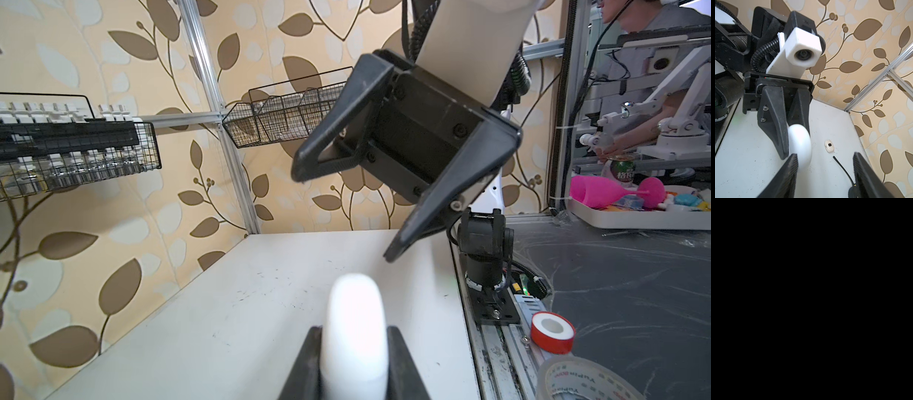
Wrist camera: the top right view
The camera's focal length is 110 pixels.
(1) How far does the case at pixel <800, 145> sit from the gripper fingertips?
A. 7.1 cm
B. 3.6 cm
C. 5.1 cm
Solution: B. 3.6 cm
